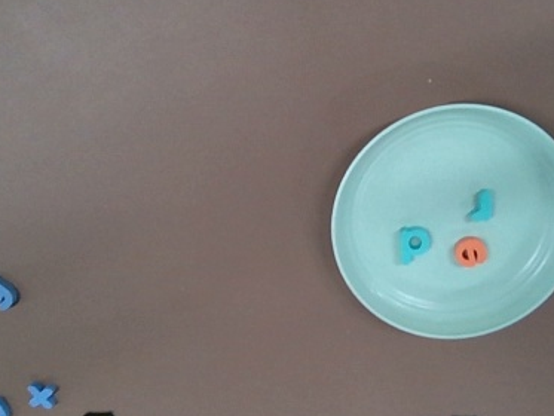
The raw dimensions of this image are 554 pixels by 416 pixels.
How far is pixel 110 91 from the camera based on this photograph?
0.468m

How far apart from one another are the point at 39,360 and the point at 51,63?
0.918ft

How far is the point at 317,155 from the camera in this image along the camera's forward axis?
0.464m

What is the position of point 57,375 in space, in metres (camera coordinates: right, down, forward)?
(-0.210, 0.161, 0.566)

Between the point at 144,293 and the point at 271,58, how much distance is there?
9.29 inches

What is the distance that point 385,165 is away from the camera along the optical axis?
456 mm

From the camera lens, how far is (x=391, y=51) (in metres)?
0.431

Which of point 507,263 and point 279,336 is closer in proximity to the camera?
point 507,263

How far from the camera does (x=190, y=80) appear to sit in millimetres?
457

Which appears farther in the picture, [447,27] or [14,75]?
[14,75]

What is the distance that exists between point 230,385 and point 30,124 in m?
0.290

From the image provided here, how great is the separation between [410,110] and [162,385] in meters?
0.344

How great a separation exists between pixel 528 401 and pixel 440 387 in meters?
0.084

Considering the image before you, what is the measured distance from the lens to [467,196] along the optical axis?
0.456m

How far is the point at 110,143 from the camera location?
0.483m

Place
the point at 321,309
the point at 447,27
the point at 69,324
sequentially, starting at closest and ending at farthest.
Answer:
1. the point at 447,27
2. the point at 321,309
3. the point at 69,324

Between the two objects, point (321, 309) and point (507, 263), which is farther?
point (321, 309)

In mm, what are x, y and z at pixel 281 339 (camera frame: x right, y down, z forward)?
(5, 120, 523)

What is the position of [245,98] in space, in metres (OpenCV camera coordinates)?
(-0.023, -0.085, 0.457)

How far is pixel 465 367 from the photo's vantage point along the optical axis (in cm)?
51.0

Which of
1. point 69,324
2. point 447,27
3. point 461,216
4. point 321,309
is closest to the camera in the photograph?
point 447,27

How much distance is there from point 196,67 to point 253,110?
5.4 cm

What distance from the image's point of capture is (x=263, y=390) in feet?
1.784
